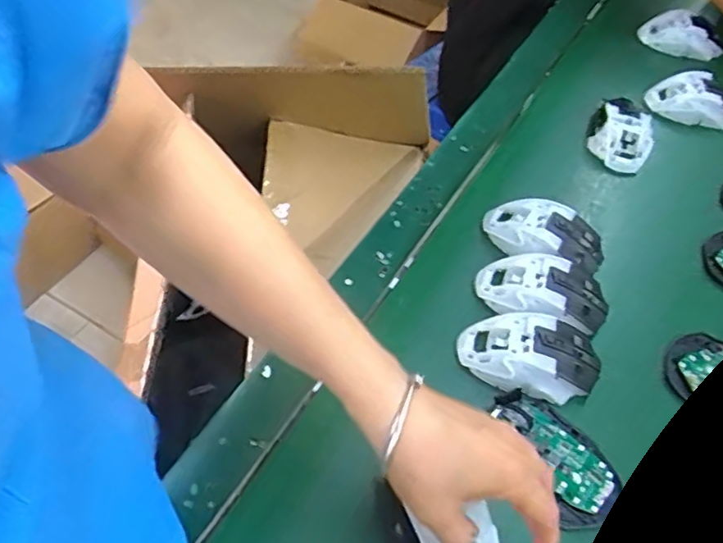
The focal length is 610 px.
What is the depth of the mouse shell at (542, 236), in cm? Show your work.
Edge pixels: (483, 218), (601, 244)
Real span ≈ 11.7 cm
Apparent span = √((601 - 483)² + (244 - 218)²) = 121 px
Depth = focal length · real span / apparent span = 610 · 11.7 / 121 = 59.0 cm
